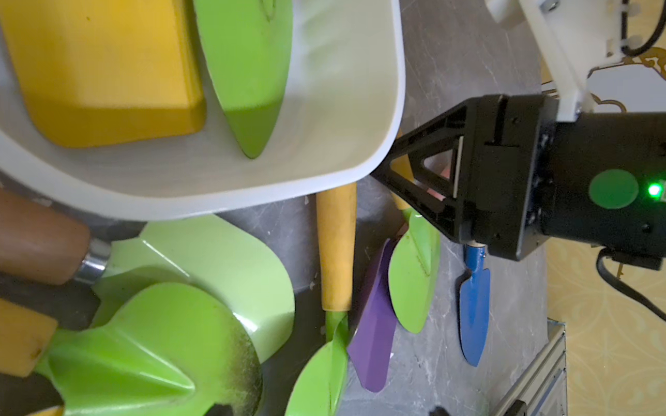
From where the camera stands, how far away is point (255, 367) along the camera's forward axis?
176mm

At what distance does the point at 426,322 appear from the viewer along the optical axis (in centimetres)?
30.1

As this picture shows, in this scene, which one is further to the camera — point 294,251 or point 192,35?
point 294,251

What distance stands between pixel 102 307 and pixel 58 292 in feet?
0.053

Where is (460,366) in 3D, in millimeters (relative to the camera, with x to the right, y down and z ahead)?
(127, 148, 342)

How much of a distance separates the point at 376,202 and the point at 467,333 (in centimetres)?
18.1

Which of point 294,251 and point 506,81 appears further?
point 506,81

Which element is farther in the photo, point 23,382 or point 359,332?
point 359,332

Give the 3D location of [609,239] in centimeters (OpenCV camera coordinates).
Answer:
(11.8, 1.3, 15.2)

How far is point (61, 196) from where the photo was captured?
0.076 meters

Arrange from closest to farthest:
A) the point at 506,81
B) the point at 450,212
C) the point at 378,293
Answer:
1. the point at 450,212
2. the point at 378,293
3. the point at 506,81

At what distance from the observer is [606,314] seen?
1.806 feet

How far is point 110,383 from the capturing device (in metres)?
0.113

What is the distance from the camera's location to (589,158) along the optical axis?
150mm

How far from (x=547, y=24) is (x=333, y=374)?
0.191m

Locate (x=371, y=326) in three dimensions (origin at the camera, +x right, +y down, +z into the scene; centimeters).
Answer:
(2.6, 7.5, 22.9)

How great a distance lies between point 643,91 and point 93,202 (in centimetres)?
65.1

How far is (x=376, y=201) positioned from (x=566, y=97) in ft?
0.417

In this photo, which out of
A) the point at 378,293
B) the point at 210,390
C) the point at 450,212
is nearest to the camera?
the point at 210,390

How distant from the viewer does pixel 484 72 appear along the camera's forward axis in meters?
0.387

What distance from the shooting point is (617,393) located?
553 millimetres

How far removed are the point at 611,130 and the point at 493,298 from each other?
0.290 m

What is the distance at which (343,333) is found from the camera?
0.193 metres
